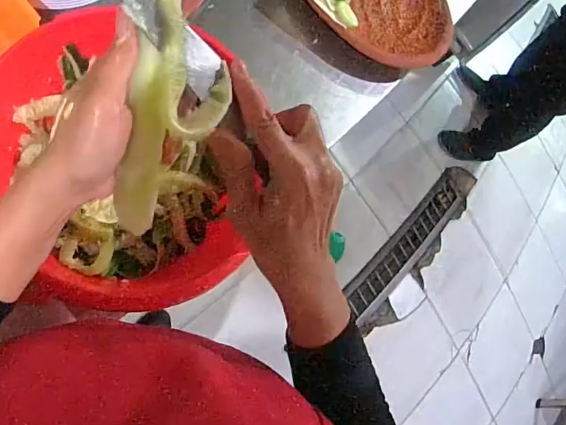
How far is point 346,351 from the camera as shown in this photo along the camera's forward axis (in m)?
0.39

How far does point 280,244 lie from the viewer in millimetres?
319

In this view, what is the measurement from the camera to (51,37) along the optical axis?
0.43 metres

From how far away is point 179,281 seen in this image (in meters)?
0.49

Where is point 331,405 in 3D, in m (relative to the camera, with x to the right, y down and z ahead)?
(0.050, 0.153, 0.380)

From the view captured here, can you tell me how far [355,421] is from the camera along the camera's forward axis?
384 millimetres

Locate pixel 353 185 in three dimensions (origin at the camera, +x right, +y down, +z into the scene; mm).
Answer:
(257, -92, 1761)

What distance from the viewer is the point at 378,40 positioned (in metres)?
0.75

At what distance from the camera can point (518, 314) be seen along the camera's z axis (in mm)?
2008

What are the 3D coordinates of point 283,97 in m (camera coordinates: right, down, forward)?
(0.004, -0.159, 0.684)

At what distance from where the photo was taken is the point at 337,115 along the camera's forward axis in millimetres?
719

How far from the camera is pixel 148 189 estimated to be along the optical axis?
304 mm
